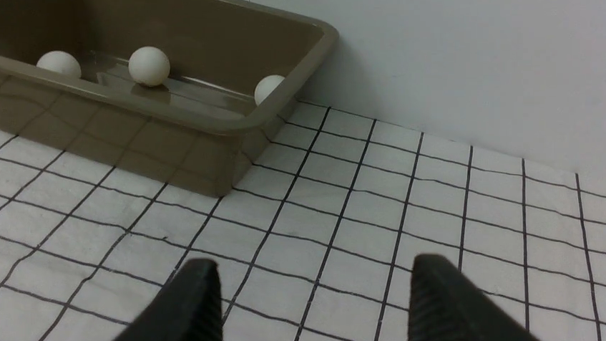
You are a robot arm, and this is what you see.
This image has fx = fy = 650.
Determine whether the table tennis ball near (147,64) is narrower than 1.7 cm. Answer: no
